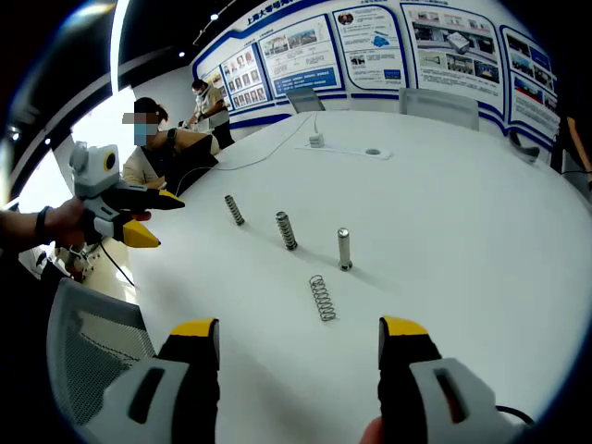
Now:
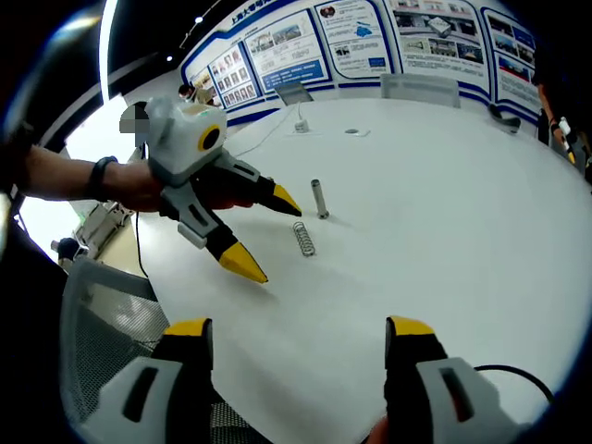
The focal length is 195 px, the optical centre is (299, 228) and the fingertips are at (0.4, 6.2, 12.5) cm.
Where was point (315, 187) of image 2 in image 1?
[343, 238]
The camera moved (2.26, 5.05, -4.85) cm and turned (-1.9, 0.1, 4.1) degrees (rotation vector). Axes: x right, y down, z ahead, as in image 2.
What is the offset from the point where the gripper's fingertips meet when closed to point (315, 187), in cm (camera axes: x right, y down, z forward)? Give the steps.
In image 1: (343, 238)
Lens distortion: small
Without the rotation = (343, 238) rotated by (1.9, -0.1, -4.1) degrees = (343, 228)
Disparity in y = 228 - 187 = 41 px
Pixels from centre = 228 - 228 = 0 px
Depth = (focal length × move down - pixels from centre × move ahead) / disparity = (195 × 5.05 - 0 × (-4.85)) / 41 = (984.75 - 0) / 41 = 984.75 / 41 = 24.0 cm
Right of the camera ≈ 2.0 cm
Down from the camera ≈ -5.2 cm
Offset = (right, down, depth) - fingertips = (2.0, -5.2, 24.0) - (0.4, 6.2, 12.5) = (1.6, -11.4, 11.5) cm
Between the fingers? no
